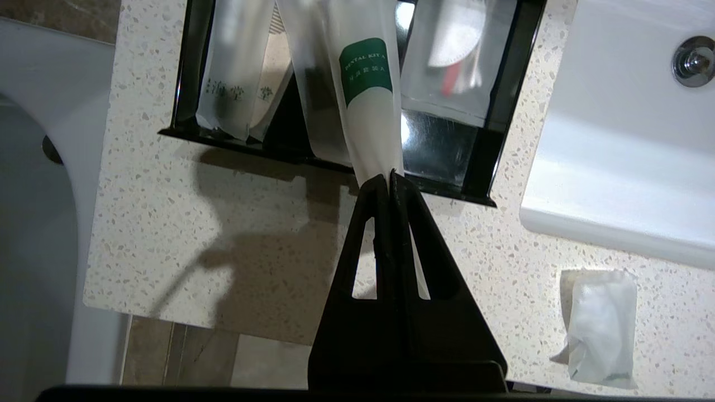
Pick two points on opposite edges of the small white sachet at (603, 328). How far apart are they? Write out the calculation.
Real size ≈ 5.0 cm
Opposite edges: (567, 327), (634, 330)
Size in the image = √((634 - 567)² + (330 - 327)²) = 67 px
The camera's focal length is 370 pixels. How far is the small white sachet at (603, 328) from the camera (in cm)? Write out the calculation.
Depth = focal length × real size / size in the image = 370 × 5.0 / 67 = 27.6 cm
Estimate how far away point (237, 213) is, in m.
0.273
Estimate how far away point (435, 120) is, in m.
0.255
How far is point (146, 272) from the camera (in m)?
0.277
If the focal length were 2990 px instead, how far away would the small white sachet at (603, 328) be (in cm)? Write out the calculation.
Depth = focal length × real size / size in the image = 2990 × 5.0 / 67 = 223.1 cm
